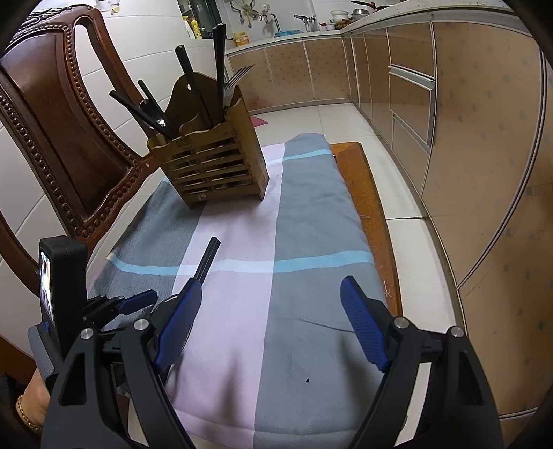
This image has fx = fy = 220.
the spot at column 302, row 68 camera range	66 in.
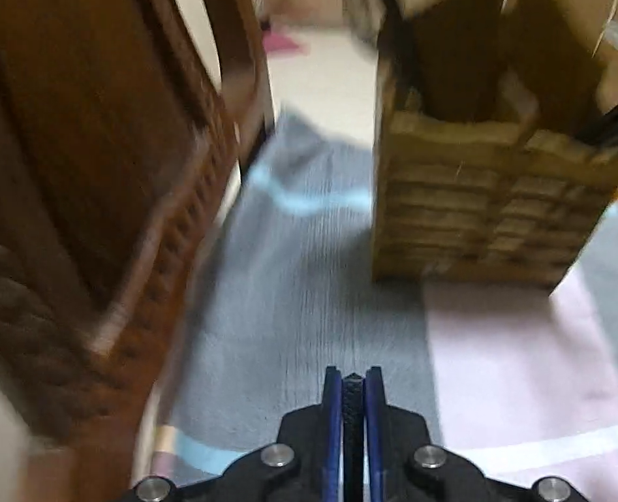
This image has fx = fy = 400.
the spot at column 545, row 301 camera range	10 in.
